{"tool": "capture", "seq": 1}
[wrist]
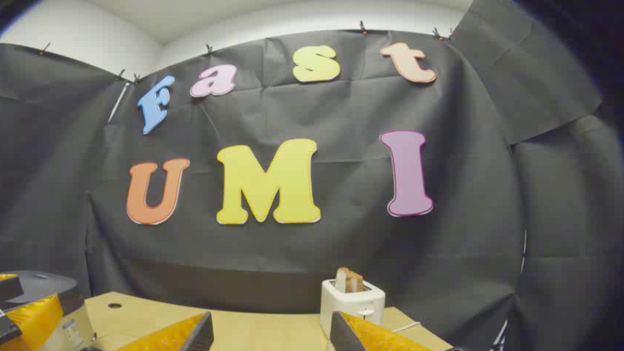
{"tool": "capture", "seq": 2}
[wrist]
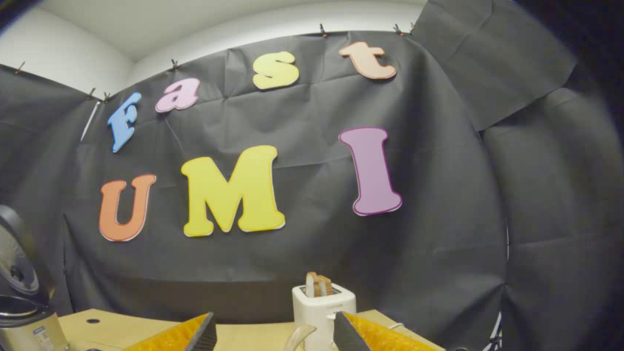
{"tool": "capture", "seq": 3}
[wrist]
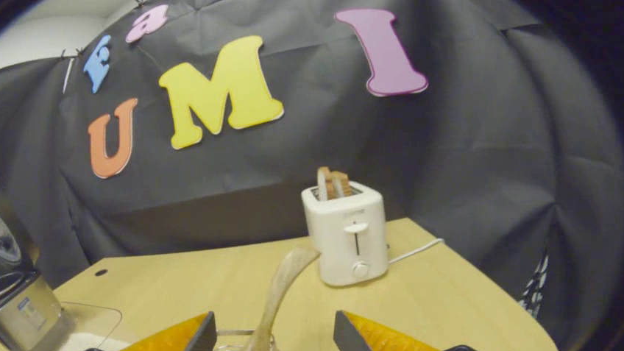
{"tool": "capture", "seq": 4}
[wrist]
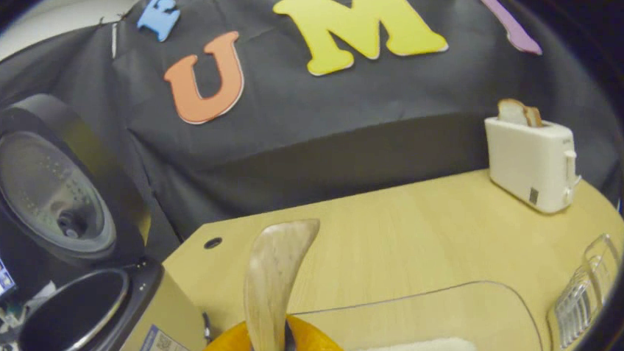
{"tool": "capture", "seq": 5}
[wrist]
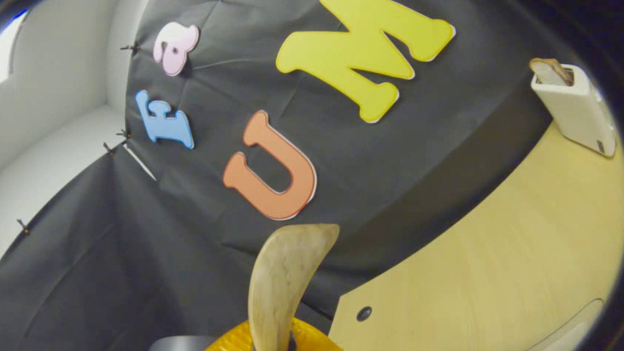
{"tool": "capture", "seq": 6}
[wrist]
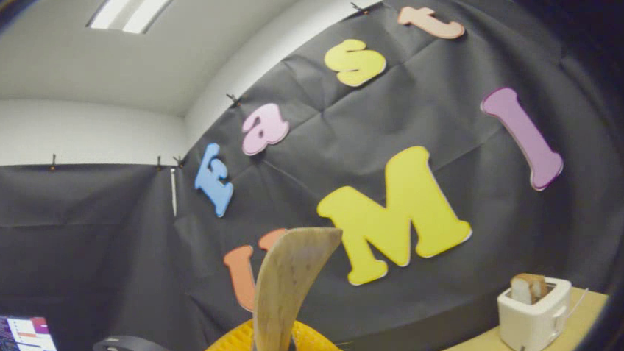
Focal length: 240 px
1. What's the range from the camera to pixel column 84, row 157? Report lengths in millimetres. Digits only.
1202
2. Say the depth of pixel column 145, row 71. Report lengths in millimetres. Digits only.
1624
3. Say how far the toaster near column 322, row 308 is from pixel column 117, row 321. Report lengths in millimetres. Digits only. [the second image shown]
817
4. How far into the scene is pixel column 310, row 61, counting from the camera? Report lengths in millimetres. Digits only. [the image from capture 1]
958
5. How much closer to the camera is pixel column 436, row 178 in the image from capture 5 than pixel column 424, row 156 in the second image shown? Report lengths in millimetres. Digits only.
185
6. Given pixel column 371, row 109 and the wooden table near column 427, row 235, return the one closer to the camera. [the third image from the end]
wooden table near column 427, row 235
